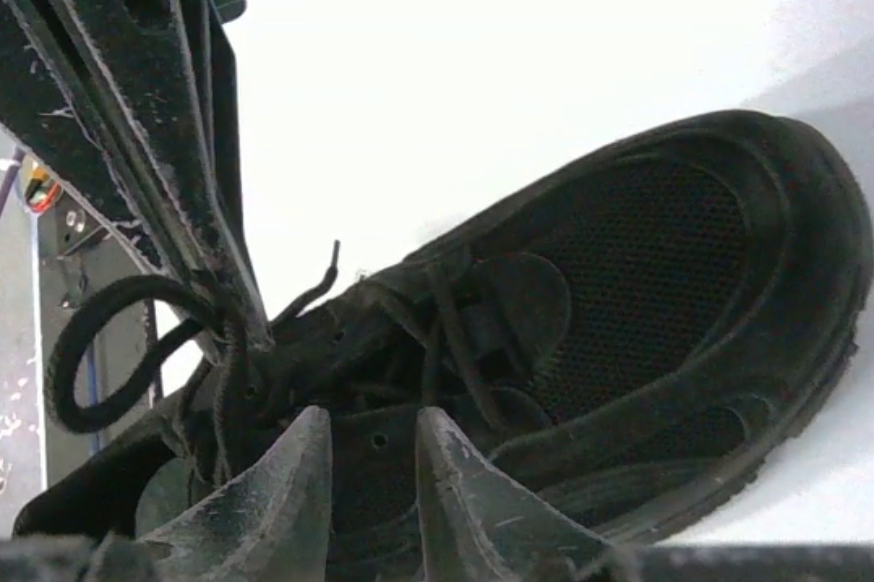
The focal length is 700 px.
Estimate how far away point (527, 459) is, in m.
0.172
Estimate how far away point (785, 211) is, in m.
0.144
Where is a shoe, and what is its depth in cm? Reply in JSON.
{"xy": [618, 323], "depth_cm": 15.8}
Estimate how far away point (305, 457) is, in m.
0.113
